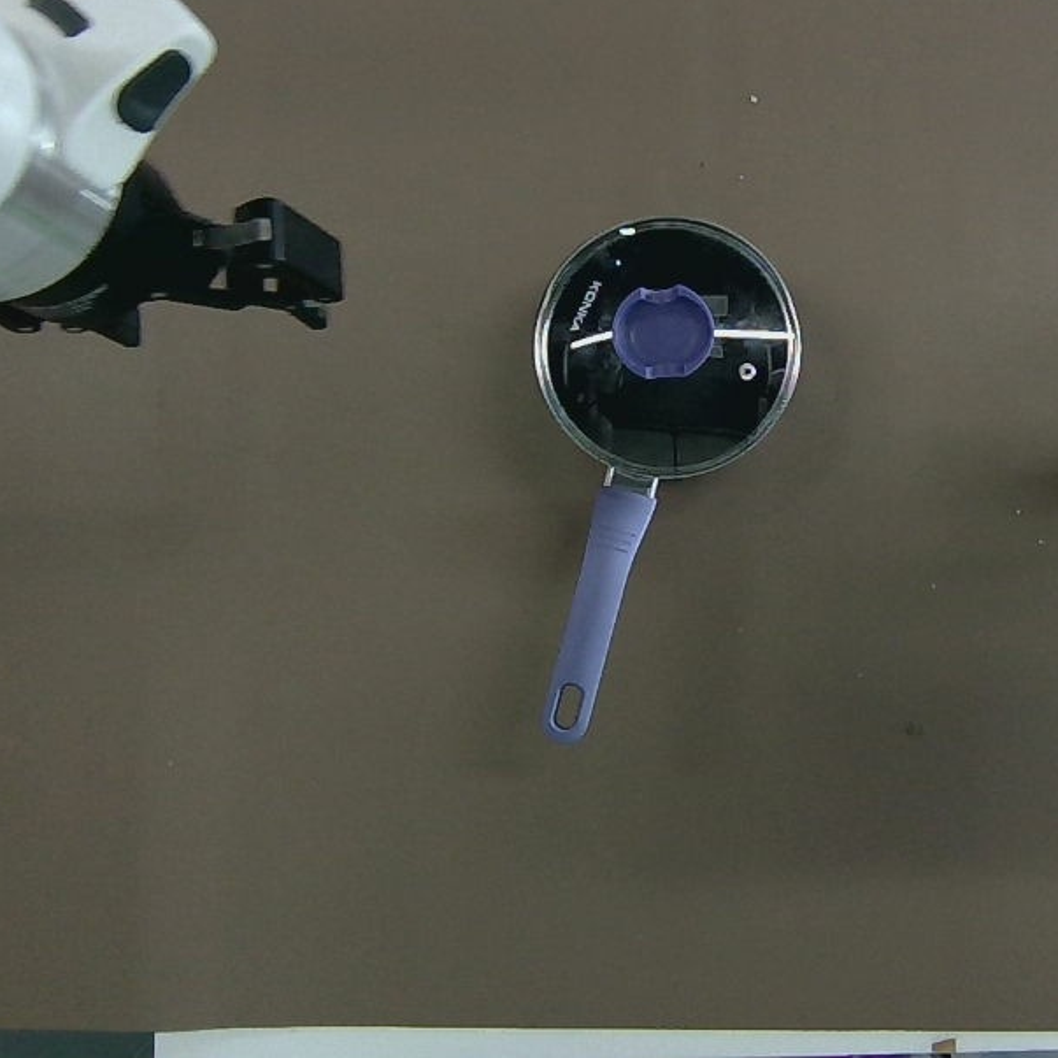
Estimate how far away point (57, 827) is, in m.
0.817
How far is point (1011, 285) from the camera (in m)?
0.870
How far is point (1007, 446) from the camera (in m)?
0.852
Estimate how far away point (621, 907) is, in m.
0.819
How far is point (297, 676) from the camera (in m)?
0.839
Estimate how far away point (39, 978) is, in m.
0.807
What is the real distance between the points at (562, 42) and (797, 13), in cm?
17.5
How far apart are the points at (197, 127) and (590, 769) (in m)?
0.544
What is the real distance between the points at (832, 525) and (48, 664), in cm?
55.6
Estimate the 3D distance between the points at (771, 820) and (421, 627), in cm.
27.7
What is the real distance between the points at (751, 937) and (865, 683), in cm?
18.8
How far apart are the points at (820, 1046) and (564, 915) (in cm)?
19.5
